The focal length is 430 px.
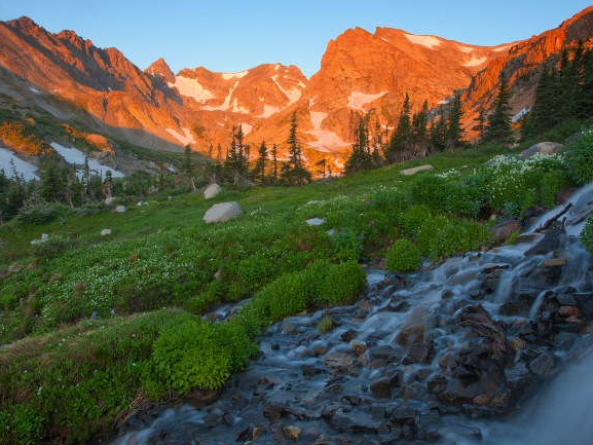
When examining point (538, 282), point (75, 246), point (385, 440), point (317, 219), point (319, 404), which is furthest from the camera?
point (75, 246)

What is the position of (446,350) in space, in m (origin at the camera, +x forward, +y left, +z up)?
(8.24, -2.89, -2.50)

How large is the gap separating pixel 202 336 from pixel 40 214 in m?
33.0

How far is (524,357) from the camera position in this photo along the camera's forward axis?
738 cm

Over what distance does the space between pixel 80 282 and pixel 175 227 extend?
39.5 feet

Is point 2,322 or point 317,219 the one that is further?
point 317,219

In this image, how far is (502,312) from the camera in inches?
353

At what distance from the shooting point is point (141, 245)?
67.2 feet

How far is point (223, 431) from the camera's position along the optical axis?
7.15m

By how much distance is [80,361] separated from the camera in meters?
8.18

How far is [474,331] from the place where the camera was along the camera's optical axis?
8328 millimetres

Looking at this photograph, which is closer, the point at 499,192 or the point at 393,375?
the point at 393,375

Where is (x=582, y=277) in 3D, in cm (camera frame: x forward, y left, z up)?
(896, -589, -117)

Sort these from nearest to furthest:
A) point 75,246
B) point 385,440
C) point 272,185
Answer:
point 385,440
point 75,246
point 272,185

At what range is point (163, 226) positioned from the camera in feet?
100

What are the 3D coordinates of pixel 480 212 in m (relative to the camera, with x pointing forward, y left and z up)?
(16.39, -6.94, 0.36)

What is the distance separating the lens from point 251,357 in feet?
32.0

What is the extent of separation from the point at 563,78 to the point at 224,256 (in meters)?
46.1

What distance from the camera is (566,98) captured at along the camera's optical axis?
4415cm

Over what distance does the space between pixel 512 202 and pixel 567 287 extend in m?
6.99

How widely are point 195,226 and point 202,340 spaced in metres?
15.0

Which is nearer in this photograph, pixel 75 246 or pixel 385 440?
pixel 385 440

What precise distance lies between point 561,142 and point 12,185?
5444cm
